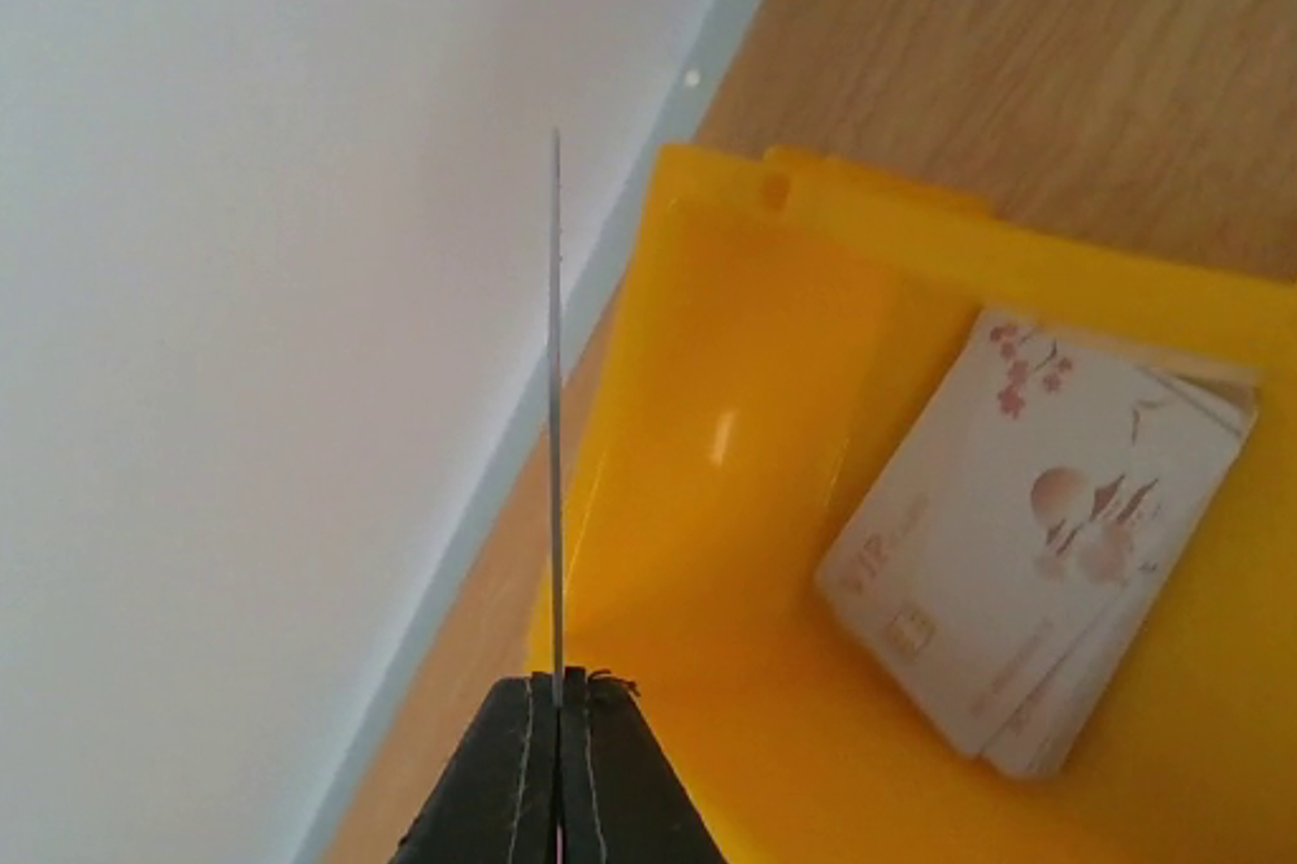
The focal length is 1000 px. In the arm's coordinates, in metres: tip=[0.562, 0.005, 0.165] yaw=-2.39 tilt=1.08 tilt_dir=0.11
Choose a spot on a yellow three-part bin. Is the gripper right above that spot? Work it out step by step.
Yellow three-part bin: pixel (804, 292)
Where the gripper would land: (1246, 618)
Offset right in the image ≈ -0.064 m
Offset up in the image ≈ 0.065 m
Image right, in the arm's axes = (cos(yaw), sin(yaw)) = (cos(-2.39), sin(-2.39)) = (-0.731, -0.683)
Image up, in the arm's axes = (-sin(yaw), cos(yaw)) = (0.683, -0.731)
Move = offset right × image right + offset up × image up = -0.064 × (-0.731, -0.683) + 0.065 × (0.683, -0.731) = (0.091, -0.004) m
Goal = tip + move = (0.562, 0.005) + (0.091, -0.004) = (0.653, 0.001) m
Distance to move = √(0.091² + (-0.004)²) = 0.091 m
Lined up (within 0.02 m)? 0.091 ≥ 0.02, so no
